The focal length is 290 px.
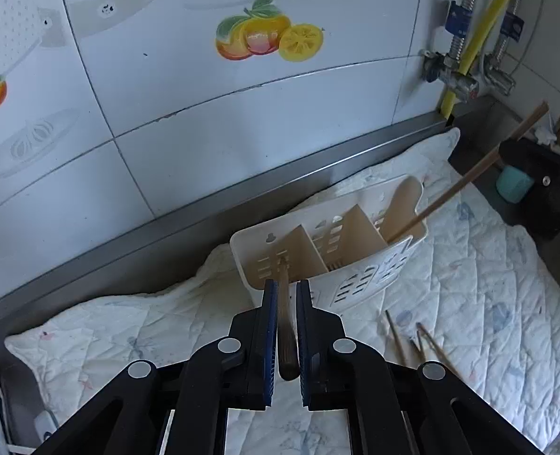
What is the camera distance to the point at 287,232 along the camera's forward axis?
0.873 ft

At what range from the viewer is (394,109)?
35.2 cm

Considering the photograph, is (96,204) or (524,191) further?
(524,191)

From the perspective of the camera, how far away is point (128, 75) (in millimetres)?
170

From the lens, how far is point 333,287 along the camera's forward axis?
24.2 cm

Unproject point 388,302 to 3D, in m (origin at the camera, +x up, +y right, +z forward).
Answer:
(-0.098, 0.139, 0.346)

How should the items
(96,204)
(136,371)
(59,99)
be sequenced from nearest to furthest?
(136,371) → (59,99) → (96,204)

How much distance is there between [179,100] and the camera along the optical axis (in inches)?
8.24

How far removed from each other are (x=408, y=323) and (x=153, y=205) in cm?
32.9

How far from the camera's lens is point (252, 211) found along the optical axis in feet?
1.066

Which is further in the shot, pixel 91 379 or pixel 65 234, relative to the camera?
pixel 91 379

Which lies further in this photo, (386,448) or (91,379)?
(91,379)

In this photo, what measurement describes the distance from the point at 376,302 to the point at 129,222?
306mm

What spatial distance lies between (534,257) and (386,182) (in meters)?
0.354

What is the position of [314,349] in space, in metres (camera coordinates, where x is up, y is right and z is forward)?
(-0.037, 0.010, 0.082)

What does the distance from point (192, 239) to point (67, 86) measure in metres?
0.203

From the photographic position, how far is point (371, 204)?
0.290 meters

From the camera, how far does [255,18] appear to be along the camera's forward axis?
0.183 m

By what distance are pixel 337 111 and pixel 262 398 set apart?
0.306 meters

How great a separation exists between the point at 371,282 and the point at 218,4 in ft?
0.965

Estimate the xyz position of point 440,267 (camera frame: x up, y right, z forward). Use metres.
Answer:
(-0.059, 0.229, 0.369)

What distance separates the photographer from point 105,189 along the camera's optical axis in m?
0.232

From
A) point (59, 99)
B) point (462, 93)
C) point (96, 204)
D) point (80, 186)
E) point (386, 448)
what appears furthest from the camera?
point (462, 93)
